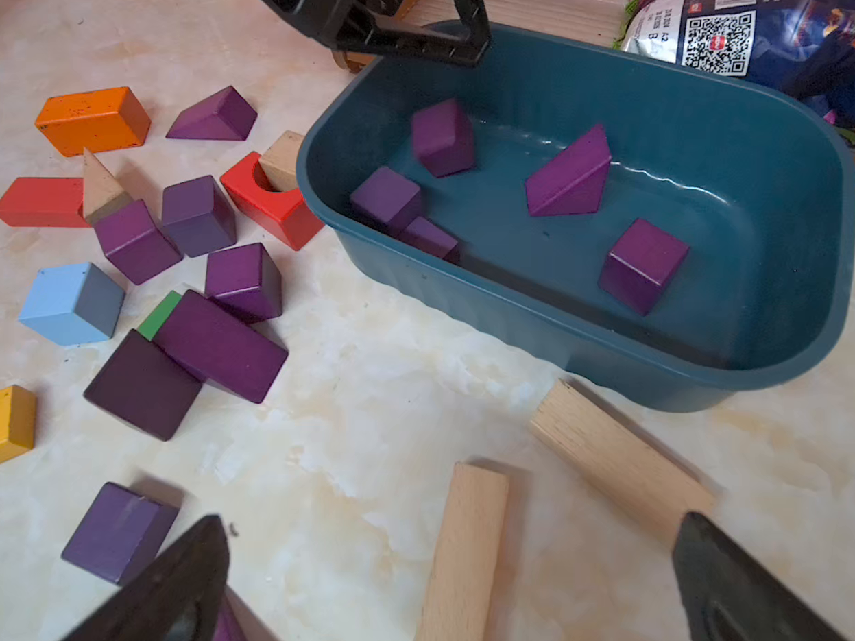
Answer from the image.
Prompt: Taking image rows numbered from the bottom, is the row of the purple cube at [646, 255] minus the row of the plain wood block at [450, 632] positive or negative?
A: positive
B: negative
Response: A

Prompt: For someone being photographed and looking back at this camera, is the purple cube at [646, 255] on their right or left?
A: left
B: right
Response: A

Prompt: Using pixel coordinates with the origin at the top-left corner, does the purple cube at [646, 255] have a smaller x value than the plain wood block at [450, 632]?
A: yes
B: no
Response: B

